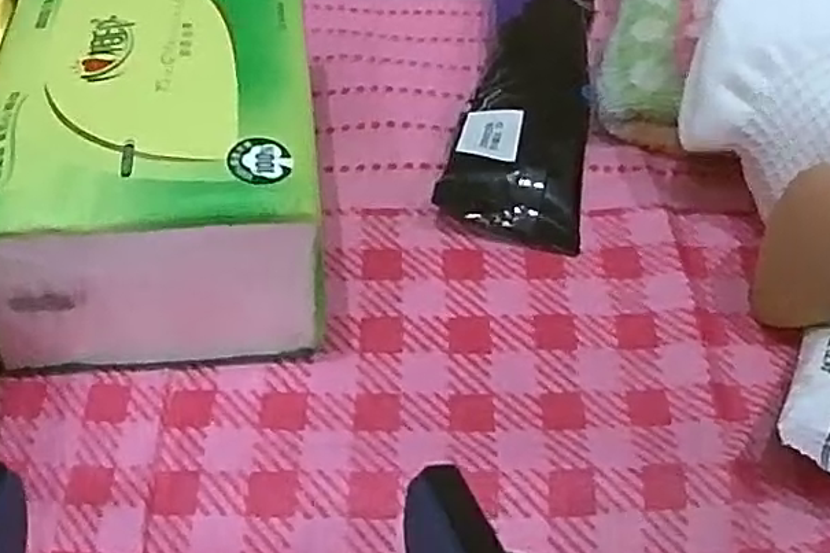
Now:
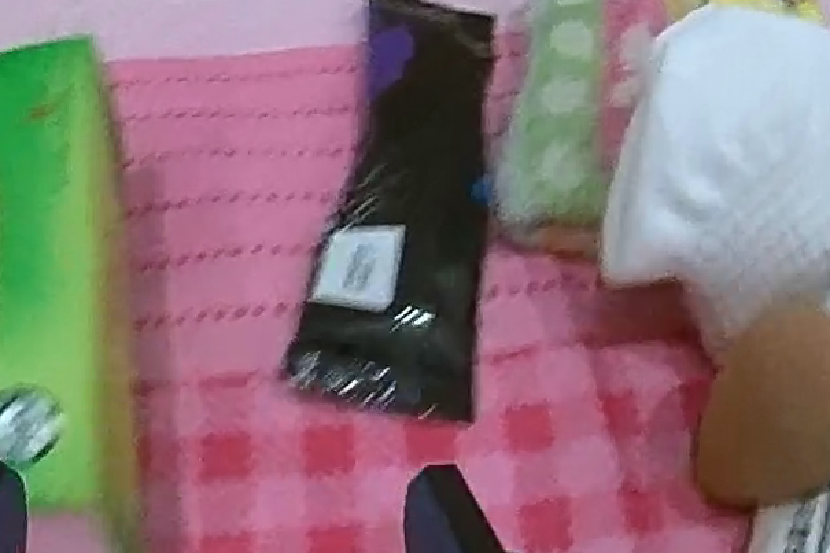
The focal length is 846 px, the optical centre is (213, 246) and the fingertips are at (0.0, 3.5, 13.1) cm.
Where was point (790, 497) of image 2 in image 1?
[829, 321]
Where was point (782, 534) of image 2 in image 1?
[823, 344]
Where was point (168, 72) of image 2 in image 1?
[329, 2]
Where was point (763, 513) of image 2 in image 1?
[808, 334]
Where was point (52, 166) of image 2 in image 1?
[274, 14]
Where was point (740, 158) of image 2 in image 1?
[781, 58]
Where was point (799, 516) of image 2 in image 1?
out of view
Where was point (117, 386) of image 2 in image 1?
[317, 170]
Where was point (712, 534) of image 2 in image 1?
[767, 353]
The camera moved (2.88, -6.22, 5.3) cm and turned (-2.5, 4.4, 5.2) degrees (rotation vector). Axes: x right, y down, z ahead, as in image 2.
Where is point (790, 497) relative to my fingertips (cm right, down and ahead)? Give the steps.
In image 1: (829, 321)
Lens distortion: too large to triangulate
Depth by eye ≈ 15.8 cm
Right of the camera ≈ 13.6 cm
Down from the camera ≈ 5.9 cm
From the fingertips = (right, down, depth) − fingertips = (13.6, 5.9, 15.8) − (0.0, 3.5, 13.1) = (13.6, 2.4, 2.7) cm
Would the fingertips close on that exact spot? no
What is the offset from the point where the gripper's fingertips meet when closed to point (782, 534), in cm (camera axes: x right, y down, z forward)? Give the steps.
In image 1: (823, 344)
Lens distortion: too large to triangulate
Depth by eye ≈ 15.3 cm
Right of the camera ≈ 13.0 cm
Down from the camera ≈ 6.6 cm
From the fingertips = (right, down, depth) − fingertips = (13.0, 6.6, 15.3) − (0.0, 3.5, 13.1) = (13.0, 3.1, 2.2) cm
Would the fingertips close on that exact spot? no
